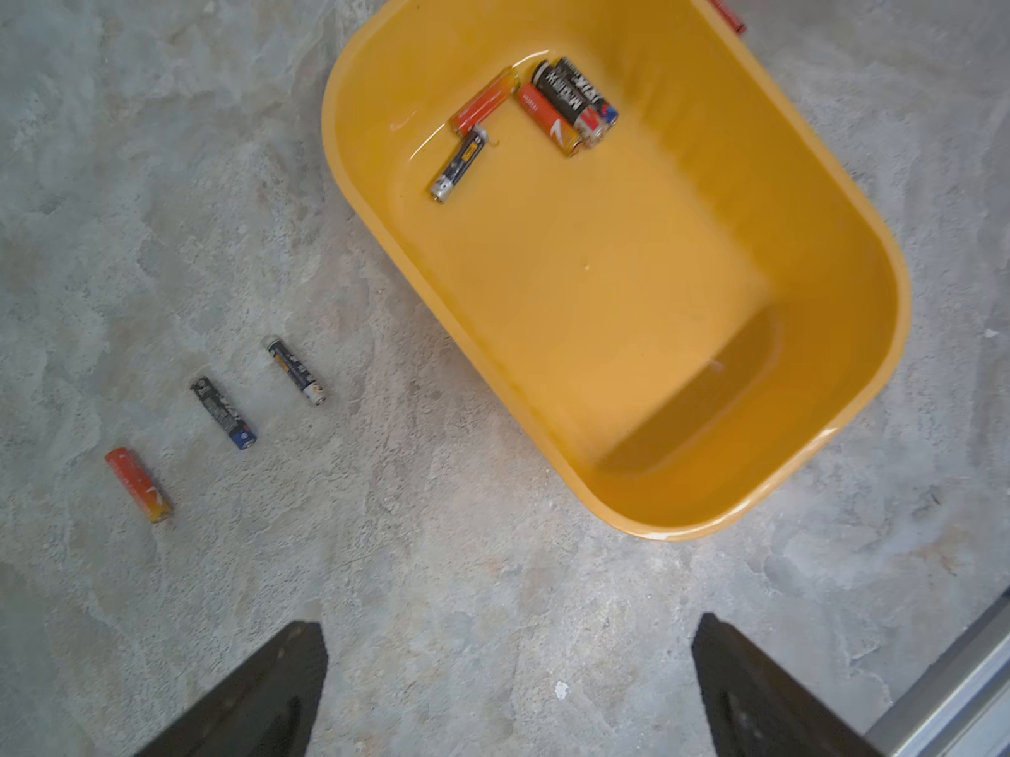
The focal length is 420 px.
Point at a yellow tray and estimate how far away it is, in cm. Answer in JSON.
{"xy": [664, 285], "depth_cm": 23.3}
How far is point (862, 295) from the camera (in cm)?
18.7
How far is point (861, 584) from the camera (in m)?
0.232
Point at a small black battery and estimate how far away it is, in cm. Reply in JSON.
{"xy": [209, 395], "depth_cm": 22.7}
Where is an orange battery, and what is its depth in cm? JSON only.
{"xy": [121, 461], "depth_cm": 22.7}
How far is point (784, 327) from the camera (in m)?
0.229
